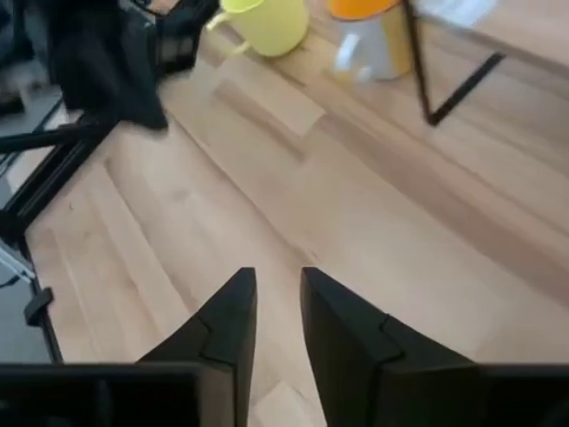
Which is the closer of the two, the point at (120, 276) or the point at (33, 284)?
The point at (120, 276)
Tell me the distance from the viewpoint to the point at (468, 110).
~15.0 inches
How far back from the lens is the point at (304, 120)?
~18.1 inches
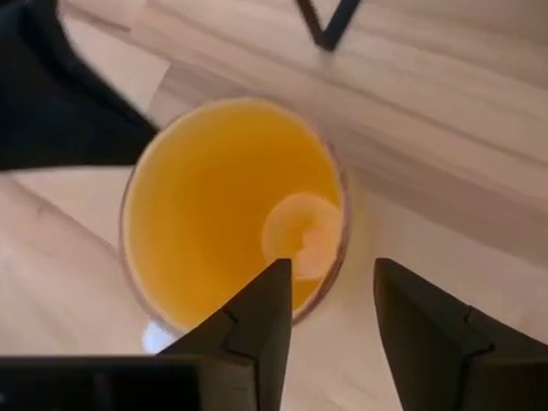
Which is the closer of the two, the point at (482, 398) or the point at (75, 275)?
The point at (482, 398)
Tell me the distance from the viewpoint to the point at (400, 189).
~8.4 inches
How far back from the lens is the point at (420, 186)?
~8.2 inches
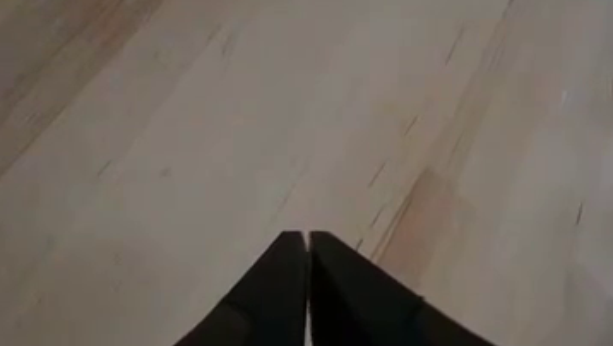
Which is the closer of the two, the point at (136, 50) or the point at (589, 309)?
The point at (136, 50)
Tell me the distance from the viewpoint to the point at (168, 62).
~6.5 inches
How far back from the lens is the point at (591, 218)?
~10.6 inches
